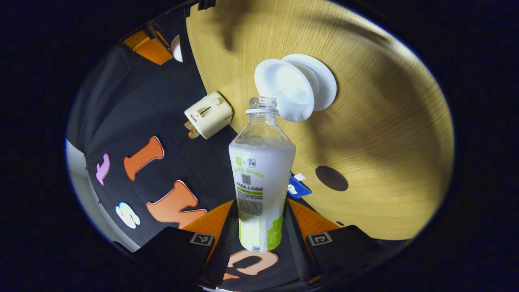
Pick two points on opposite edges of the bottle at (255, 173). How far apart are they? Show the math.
True size ≈ 4.6 cm
Edge pixels: (232, 169), (288, 179)
Apparent size = √((288 − 232)² + (179 − 169)²) = 57 px
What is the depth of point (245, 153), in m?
0.088
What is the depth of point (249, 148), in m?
0.088
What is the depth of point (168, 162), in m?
0.454
